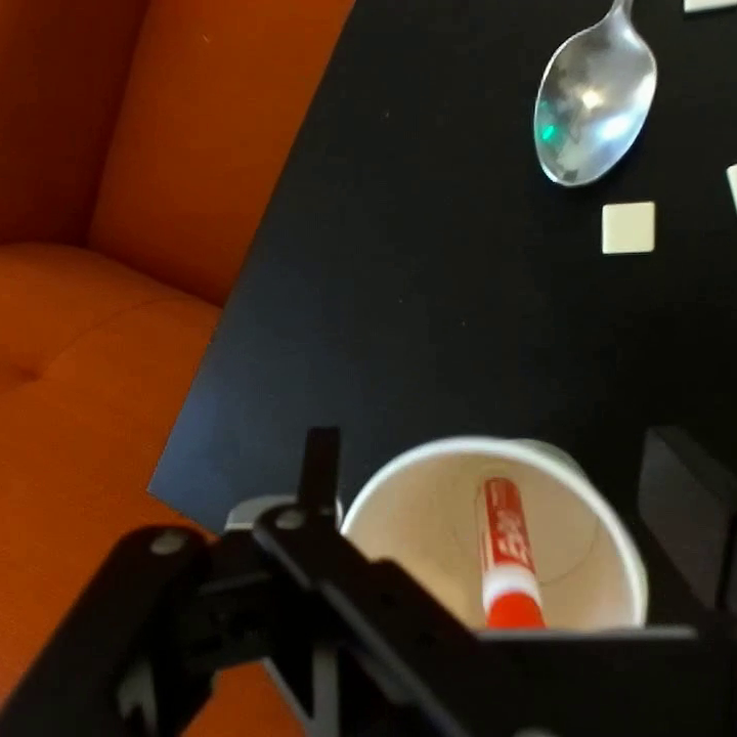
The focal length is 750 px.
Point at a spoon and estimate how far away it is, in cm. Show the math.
Position in the image: (602, 73)
Endpoints: (545, 74), (648, 111)
Apparent size = √((648 − 545)² + (111 − 74)²) = 109 px
Actual size ≈ 4.1 cm
Depth = focal length × actual size ÷ apparent size = 750 × 4.1 ÷ 109 = 28.2 cm
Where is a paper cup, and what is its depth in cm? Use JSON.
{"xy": [410, 520], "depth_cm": 22.2}
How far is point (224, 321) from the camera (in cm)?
35.3
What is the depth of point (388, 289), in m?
0.33
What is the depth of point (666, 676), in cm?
8.9
